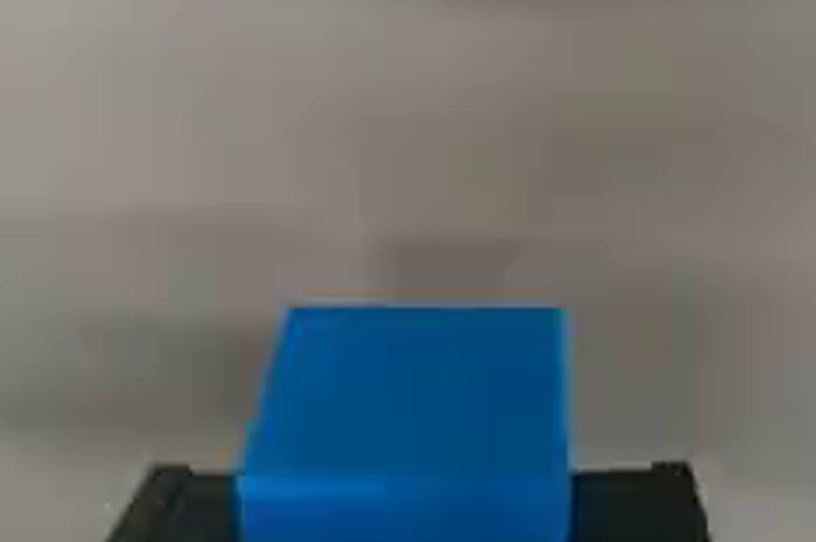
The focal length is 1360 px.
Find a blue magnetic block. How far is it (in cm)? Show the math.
Position in the image: (404, 498)
Edge pixels: (239, 517), (569, 517)
Size in pixels = 569 − 239 = 330 px
True size ≈ 3.0 cm
Distance from the camera = focal length × true size / size in pixels = 1360 × 3.0 / 330 = 12.4 cm
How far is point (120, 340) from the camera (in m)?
0.209
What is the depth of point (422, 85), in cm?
19.5
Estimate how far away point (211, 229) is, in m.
0.202
